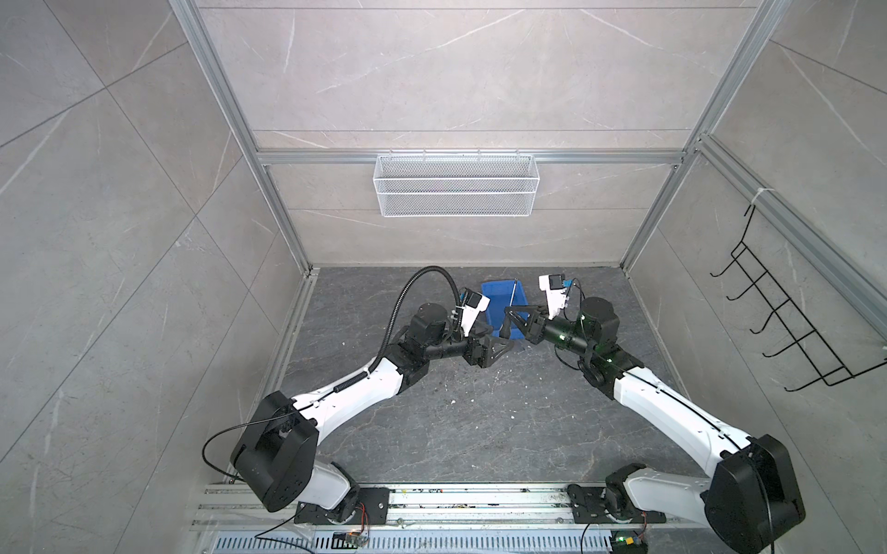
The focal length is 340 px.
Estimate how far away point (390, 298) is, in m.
1.142
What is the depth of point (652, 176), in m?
1.007
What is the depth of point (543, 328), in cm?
69.0
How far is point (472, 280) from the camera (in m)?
1.197
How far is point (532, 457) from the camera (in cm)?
81.8
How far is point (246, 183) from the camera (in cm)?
91.9
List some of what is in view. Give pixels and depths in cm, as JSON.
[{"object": "white wire mesh basket", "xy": [505, 188], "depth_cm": 90.5}, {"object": "aluminium base rail", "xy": [392, 517], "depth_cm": 73.8}]
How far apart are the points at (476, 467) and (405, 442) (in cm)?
18.3
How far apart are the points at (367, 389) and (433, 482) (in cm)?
39.8
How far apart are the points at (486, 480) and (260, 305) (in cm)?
78.2
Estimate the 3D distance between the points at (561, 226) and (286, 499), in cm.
105.4
